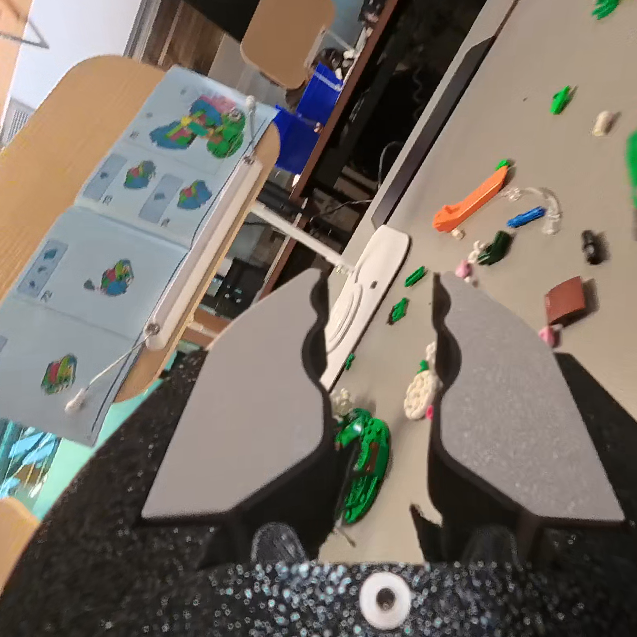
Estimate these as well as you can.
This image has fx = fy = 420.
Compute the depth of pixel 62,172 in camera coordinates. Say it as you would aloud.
four hundred fifty-six millimetres

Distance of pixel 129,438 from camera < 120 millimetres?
yep

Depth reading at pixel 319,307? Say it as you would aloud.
one hundred ten millimetres

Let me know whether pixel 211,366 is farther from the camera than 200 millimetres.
nope

